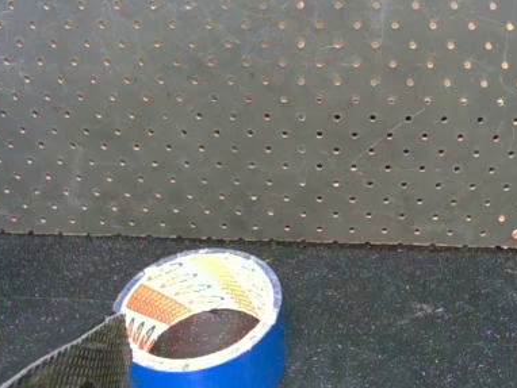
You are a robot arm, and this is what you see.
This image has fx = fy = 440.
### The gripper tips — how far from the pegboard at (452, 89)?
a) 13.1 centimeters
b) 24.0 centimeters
b

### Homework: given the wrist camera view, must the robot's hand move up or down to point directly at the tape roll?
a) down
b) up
a

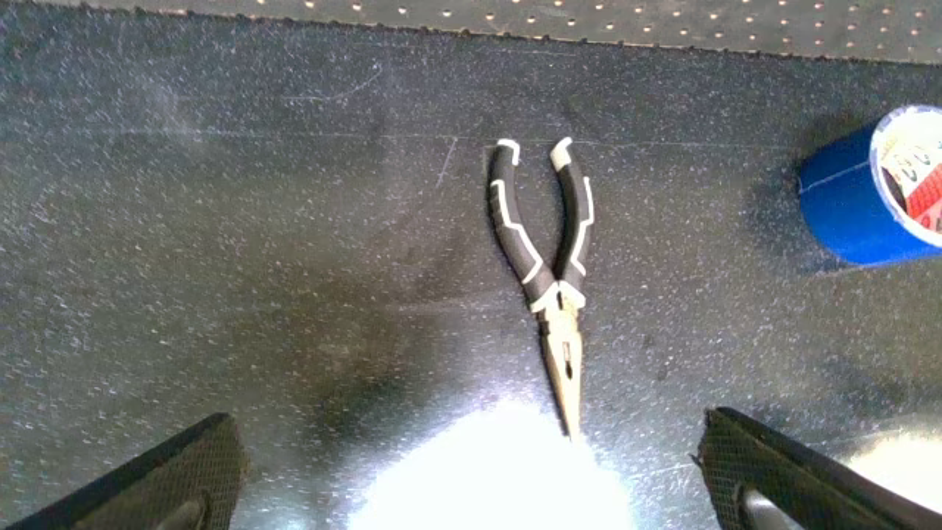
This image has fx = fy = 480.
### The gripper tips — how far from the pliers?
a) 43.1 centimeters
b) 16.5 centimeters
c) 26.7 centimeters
b

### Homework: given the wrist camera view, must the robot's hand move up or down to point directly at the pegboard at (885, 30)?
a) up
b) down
a

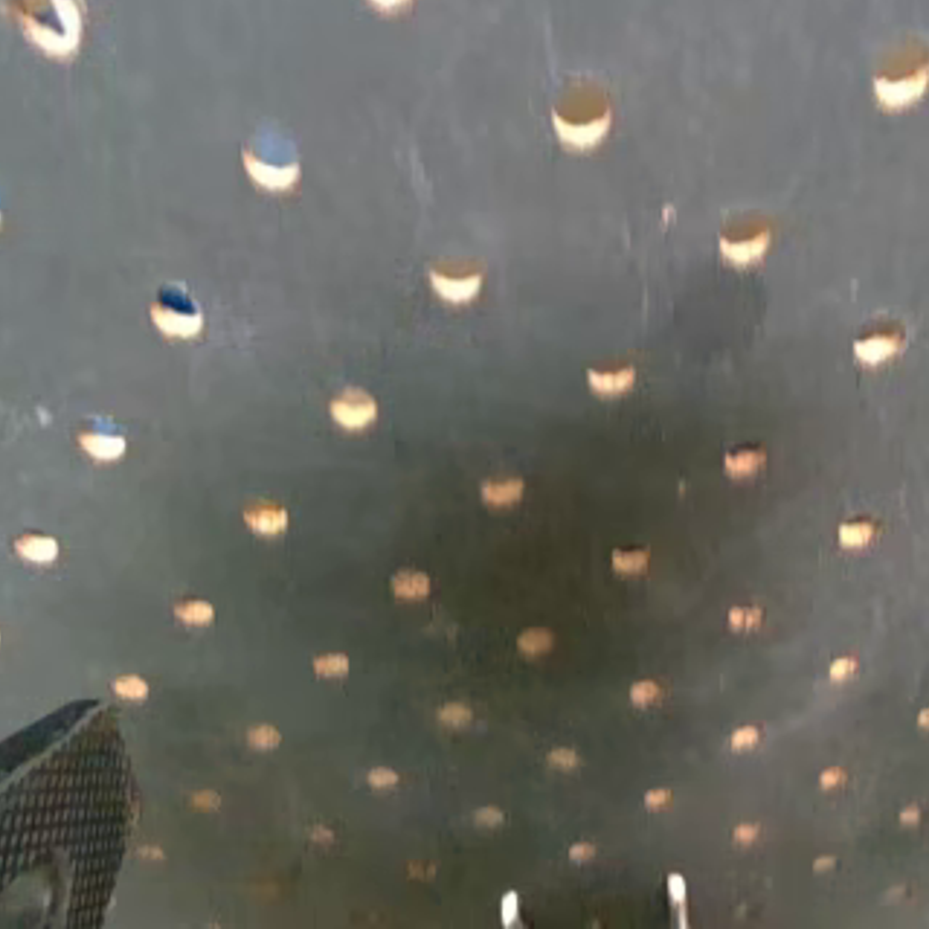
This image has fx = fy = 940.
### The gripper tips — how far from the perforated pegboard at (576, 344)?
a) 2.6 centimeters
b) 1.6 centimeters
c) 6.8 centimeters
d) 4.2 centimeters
d

